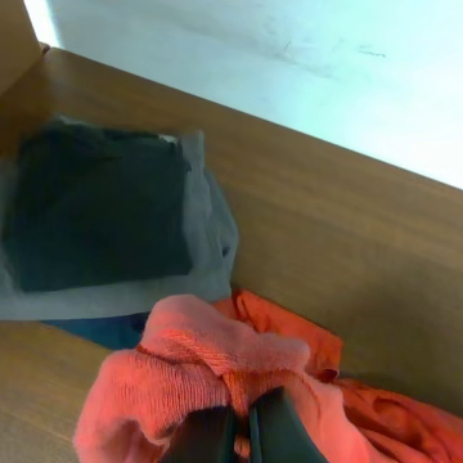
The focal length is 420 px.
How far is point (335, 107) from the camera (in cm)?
61.8
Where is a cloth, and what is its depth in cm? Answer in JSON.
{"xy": [1, 301], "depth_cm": 41.0}
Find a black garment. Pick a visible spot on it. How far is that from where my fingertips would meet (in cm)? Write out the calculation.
Where the fingertips would meet: at (242, 380), depth ≈ 9.5 cm
Black garment: at (93, 233), depth ≈ 43.4 cm
Forward = object depth - fingertip depth = 43.4 - 9.5 = 33.9 cm
Right of the fingertips ≈ -15.9 cm
Down from the fingertips ≈ -3.3 cm
Distance = √(forward² + right² + down²) = √(33.9² + (-15.9)² + (-3.3)²) = 37.6 cm
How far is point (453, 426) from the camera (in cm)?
43.9
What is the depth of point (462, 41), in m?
0.48
